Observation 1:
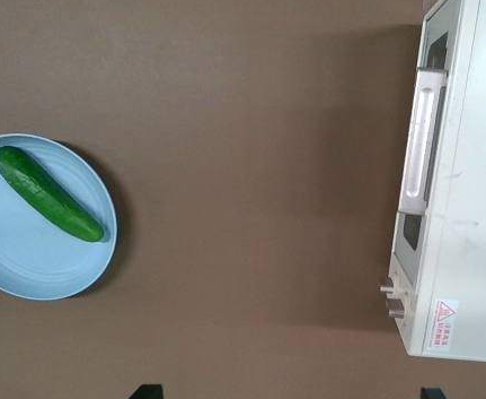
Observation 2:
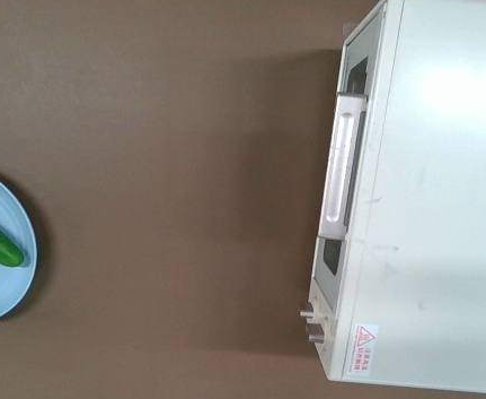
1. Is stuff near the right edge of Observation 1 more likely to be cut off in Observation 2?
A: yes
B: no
B
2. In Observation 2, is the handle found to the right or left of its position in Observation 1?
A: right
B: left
B
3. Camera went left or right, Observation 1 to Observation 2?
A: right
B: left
A
